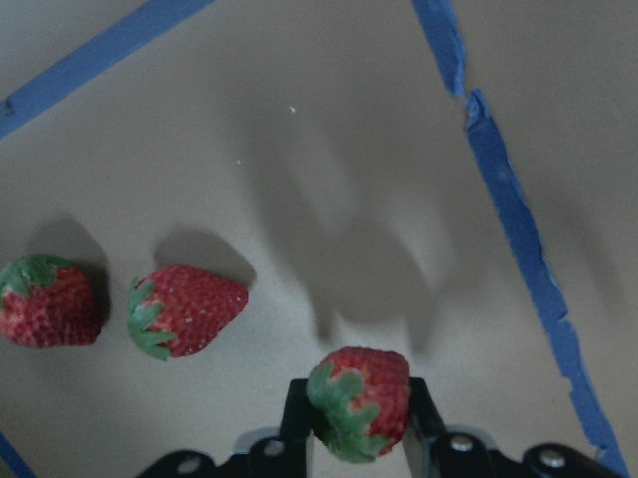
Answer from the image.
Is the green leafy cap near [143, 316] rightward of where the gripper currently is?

No.

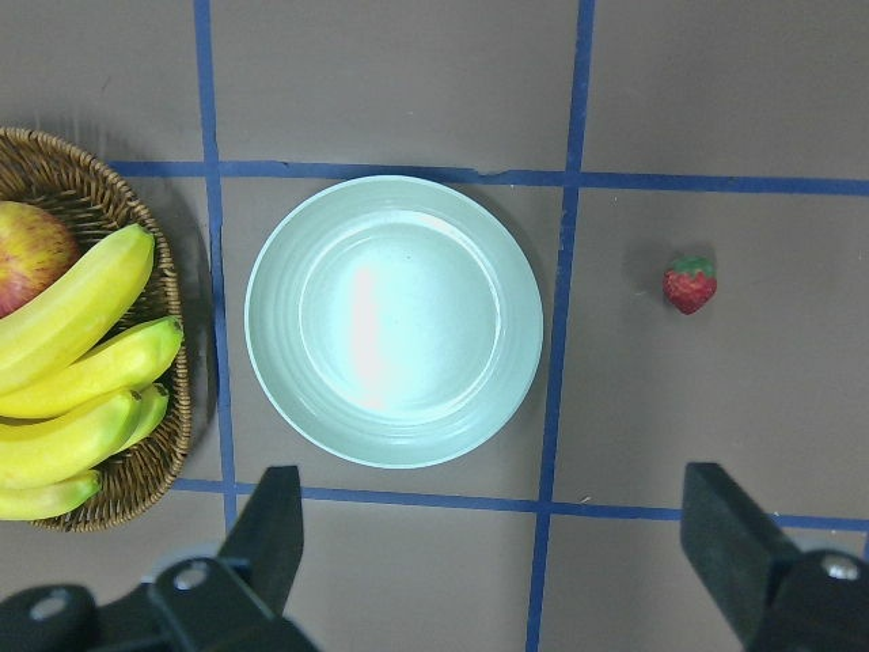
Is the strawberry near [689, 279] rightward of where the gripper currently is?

Yes.

